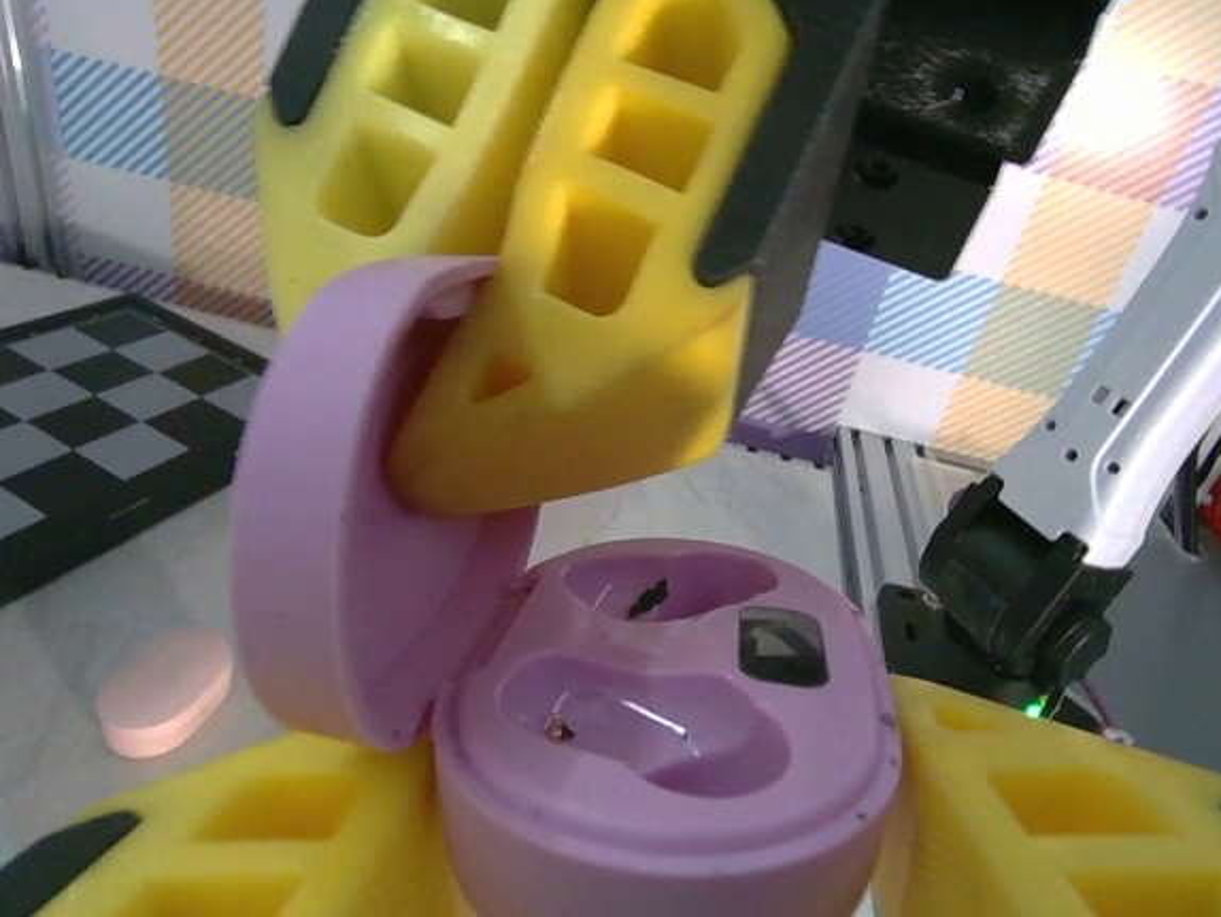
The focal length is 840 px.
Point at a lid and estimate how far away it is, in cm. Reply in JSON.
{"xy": [366, 598], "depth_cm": 6.7}
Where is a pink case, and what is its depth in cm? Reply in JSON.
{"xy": [630, 769], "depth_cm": 6.6}
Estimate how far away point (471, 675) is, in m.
0.076
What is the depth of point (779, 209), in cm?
7.5
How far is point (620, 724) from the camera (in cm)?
7.4
